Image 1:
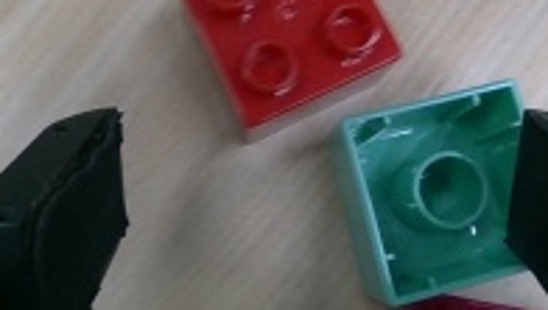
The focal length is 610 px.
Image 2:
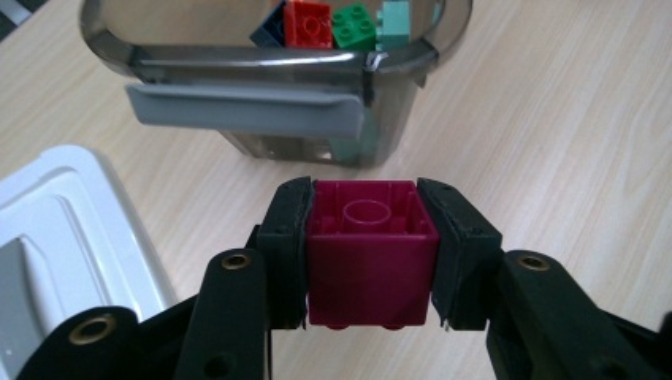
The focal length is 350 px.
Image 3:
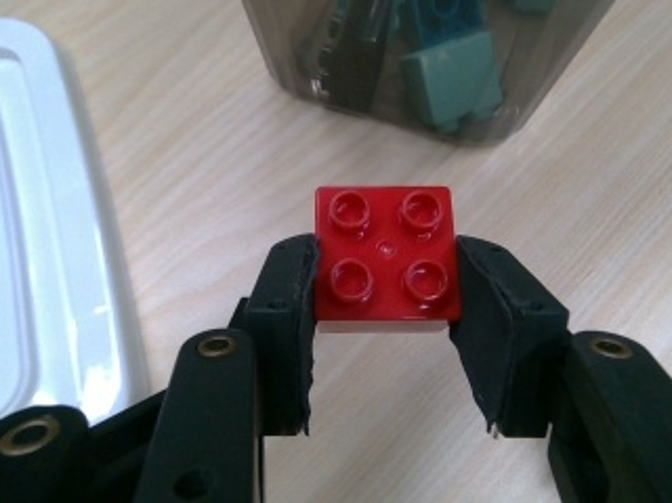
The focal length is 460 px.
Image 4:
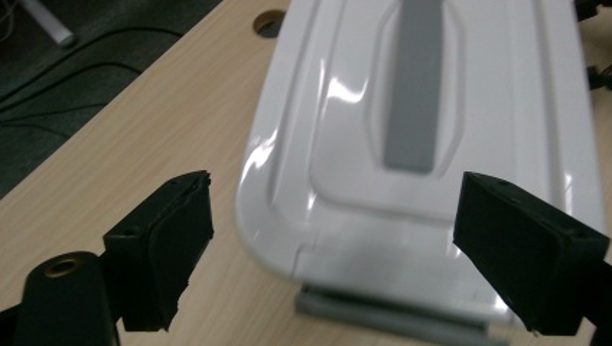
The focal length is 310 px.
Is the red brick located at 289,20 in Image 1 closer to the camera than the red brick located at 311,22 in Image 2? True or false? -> true
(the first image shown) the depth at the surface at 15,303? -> approx. 67 millimeters
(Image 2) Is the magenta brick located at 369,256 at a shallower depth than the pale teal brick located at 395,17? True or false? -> true
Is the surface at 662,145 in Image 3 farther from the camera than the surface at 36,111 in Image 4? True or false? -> false
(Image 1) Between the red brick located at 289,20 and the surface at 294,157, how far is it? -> approx. 30 millimeters
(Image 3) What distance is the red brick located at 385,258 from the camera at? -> approx. 106 millimeters
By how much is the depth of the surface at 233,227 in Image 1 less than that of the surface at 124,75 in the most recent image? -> 1088 millimeters
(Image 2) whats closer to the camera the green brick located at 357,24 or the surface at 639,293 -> the surface at 639,293
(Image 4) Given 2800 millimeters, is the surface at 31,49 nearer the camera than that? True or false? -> true
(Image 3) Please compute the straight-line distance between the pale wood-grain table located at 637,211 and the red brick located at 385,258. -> approx. 148 millimeters
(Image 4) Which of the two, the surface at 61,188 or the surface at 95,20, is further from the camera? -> the surface at 95,20
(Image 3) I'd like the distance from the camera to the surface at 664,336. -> approx. 172 millimeters
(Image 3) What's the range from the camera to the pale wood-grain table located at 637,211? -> approx. 192 millimeters
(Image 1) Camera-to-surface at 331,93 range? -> approx. 109 millimeters
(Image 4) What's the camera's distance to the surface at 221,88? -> approx. 355 millimeters
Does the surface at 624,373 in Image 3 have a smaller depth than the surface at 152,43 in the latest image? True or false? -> true
